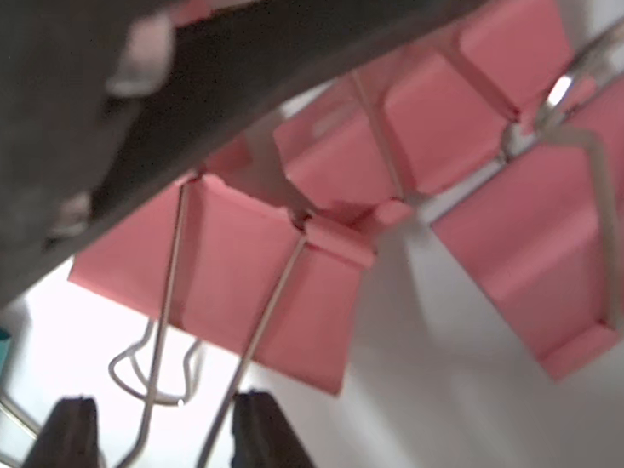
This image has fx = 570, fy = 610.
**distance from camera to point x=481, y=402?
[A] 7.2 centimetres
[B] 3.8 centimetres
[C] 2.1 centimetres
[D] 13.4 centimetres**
[D] 13.4 centimetres

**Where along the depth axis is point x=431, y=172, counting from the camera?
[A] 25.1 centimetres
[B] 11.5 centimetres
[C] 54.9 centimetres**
[B] 11.5 centimetres

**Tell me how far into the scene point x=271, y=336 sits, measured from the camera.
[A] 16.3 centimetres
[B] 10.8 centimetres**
[B] 10.8 centimetres

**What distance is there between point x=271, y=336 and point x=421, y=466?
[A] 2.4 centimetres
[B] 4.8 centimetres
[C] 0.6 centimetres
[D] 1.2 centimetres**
[B] 4.8 centimetres

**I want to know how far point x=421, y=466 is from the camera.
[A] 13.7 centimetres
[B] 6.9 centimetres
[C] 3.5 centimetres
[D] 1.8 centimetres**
[A] 13.7 centimetres

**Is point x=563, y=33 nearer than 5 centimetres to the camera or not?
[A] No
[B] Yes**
[A] No

